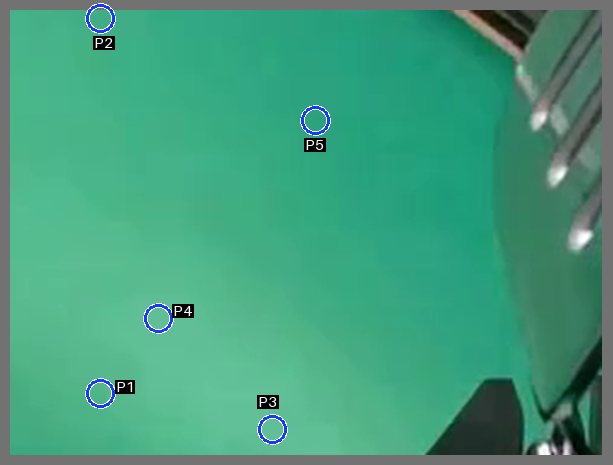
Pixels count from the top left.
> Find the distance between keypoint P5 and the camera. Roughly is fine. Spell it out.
Twelve inches.
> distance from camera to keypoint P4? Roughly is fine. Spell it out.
Eleven inches.
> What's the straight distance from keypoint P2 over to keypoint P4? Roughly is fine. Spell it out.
Five inches.
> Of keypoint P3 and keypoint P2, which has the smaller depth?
Keypoint P3.
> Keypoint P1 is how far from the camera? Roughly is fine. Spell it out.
Ten inches.
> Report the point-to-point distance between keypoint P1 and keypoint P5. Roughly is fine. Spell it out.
Five inches.
